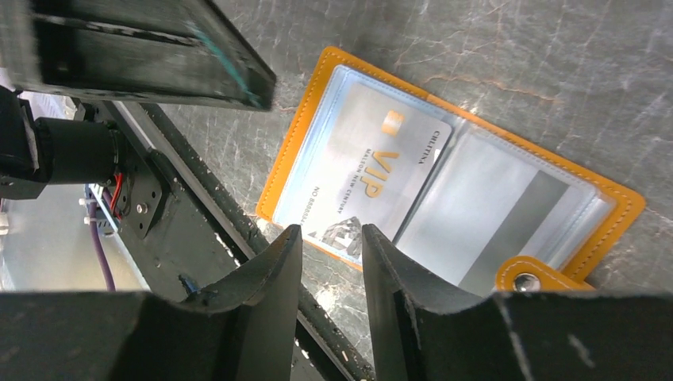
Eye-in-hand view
The card holder @ (594,206) has a depth from the camera of 13.5 cm.
Relative to the jaws, the side-to-side position of the card holder @ (594,206) is 10.5 cm right.
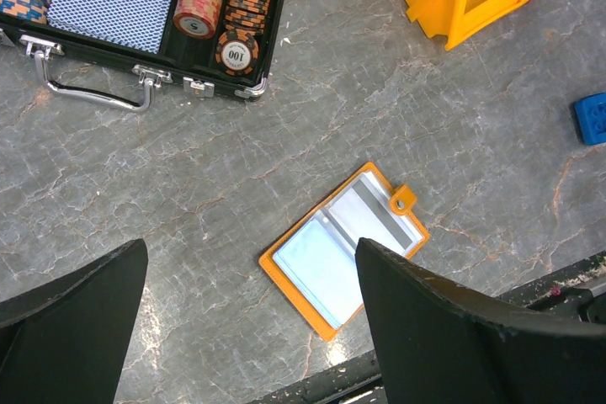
The orange folding card holder @ (402,201) has a depth from the camera of 35.9 cm.
Relative to the jaws, the side-to-side position of the orange folding card holder @ (402,201) is 14.7 cm right.
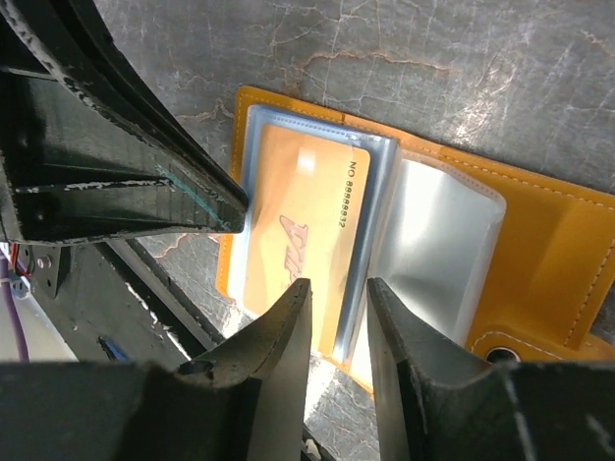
The tan printed card @ (311,177) has a depth from the camera of 16.4 cm.
Relative to the jaws, the side-to-side position of the tan printed card @ (311,177) is 1.1 cm left.
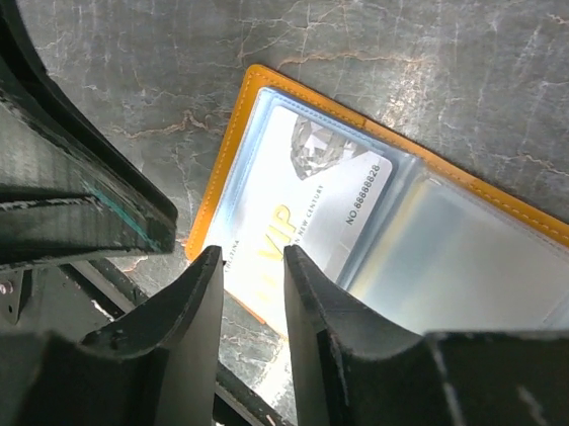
The card holder @ (451,257) has a depth from the camera of 15.7 cm.
Relative to the jaws, the side-to-side position of the card holder @ (451,257) is 7.1 cm right.
